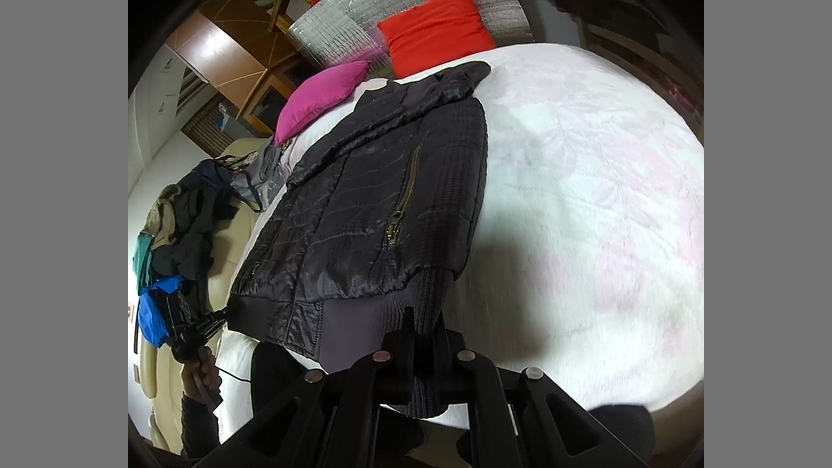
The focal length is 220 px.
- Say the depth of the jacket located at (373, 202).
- 23.2 cm
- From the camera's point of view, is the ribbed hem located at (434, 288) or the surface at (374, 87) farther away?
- The surface at (374, 87)
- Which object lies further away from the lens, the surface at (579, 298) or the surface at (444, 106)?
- The surface at (444, 106)
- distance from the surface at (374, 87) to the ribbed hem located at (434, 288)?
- 71.2 cm
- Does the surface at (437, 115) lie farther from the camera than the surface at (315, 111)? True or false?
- False
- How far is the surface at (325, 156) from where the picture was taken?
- 37.3 cm
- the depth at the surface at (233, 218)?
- 63.2 cm
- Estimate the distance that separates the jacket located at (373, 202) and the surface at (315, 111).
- 59.4 cm
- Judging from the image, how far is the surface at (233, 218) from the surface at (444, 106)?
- 84.7 cm
